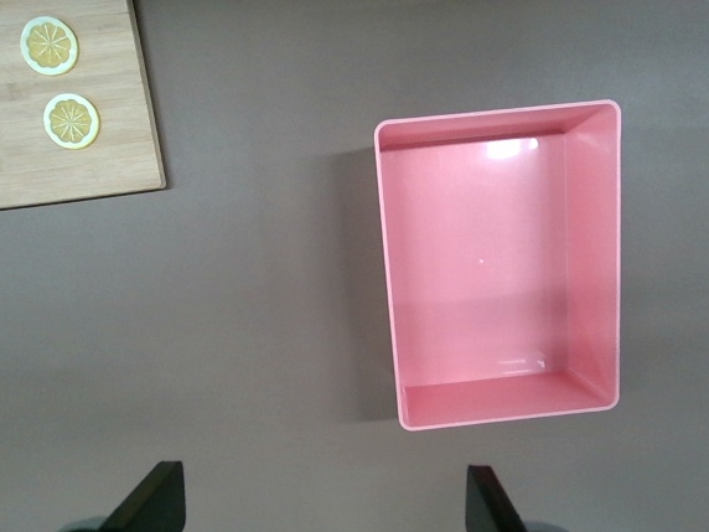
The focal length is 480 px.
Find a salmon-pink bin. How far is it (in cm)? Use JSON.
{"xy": [500, 201], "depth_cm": 57.2}
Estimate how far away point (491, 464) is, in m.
0.635
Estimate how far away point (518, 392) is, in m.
0.572
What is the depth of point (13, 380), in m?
0.598
